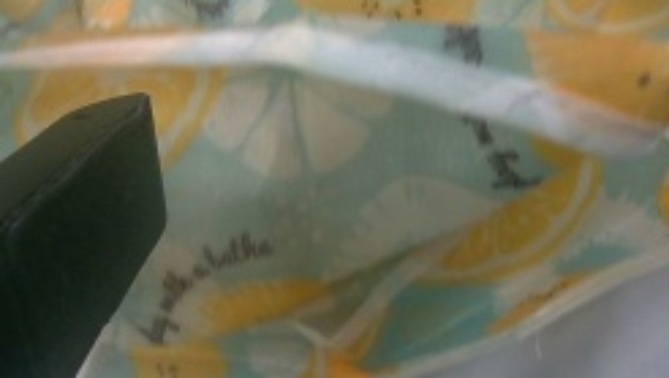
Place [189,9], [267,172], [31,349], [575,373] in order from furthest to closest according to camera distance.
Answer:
[189,9], [575,373], [267,172], [31,349]

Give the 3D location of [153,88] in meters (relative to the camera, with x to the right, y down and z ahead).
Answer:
(-0.035, -0.020, 0.117)

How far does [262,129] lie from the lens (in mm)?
109

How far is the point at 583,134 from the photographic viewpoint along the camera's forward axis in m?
0.08

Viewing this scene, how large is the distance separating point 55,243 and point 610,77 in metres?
0.08

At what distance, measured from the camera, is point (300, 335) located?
0.460 feet

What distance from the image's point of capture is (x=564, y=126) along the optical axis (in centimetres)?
8.4

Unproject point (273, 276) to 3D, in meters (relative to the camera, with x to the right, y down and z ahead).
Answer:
(-0.012, 0.017, 0.119)

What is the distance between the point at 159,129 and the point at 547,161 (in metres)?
0.07

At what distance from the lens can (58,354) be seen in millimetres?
73

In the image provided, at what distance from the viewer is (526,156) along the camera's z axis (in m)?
0.10

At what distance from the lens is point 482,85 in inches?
3.46

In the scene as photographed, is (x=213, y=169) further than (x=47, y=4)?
No

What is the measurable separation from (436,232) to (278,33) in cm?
4.8

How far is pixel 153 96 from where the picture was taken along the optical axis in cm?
11.7

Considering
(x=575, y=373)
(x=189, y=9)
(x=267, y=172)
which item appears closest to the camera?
(x=267, y=172)

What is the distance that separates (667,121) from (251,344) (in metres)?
0.10

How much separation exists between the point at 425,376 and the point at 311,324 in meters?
0.04

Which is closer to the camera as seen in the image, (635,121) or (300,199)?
(635,121)

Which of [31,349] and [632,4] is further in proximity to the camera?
[632,4]

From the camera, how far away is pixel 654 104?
0.08 metres

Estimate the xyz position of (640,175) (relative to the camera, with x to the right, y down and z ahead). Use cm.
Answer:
(7.1, -0.3, 13.1)

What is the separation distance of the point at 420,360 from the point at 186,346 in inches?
2.00
